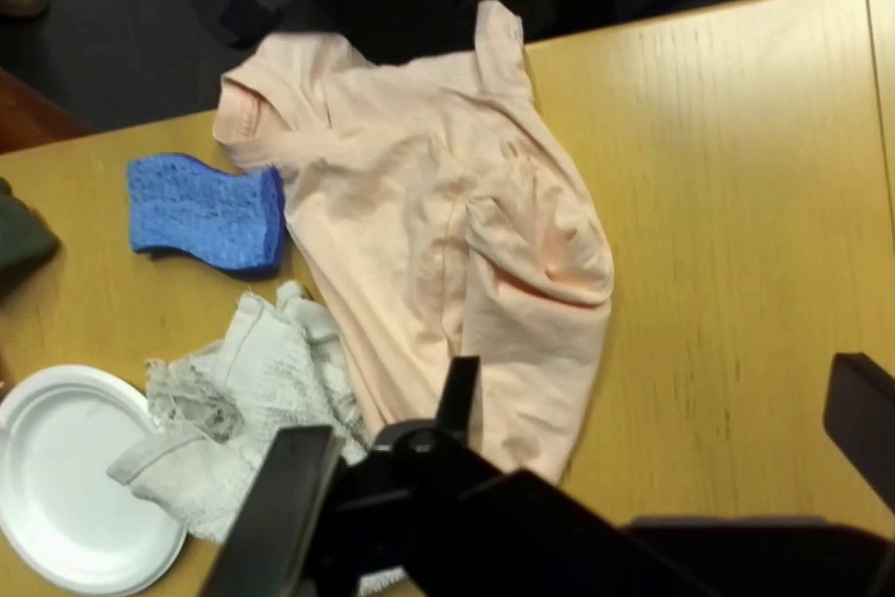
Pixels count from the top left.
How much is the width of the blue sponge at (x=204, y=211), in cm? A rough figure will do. 6 centimetres
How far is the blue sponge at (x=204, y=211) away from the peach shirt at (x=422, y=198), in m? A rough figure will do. 0.15 metres
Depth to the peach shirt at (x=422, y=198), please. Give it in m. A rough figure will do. 0.41 metres
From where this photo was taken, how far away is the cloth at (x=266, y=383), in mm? 388 millimetres
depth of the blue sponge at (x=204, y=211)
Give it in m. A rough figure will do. 0.42 metres
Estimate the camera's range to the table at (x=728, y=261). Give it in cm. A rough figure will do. 39 centimetres
